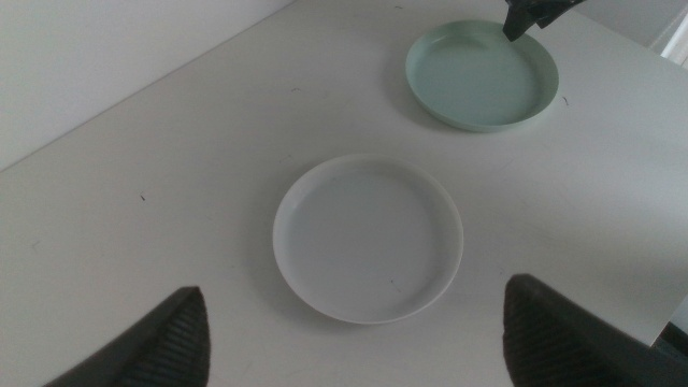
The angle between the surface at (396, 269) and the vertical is 88°.
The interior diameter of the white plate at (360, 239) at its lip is 188 mm.
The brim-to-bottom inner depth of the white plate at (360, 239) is 15 mm.
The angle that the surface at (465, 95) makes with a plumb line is 87°.
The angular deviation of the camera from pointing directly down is 37°.
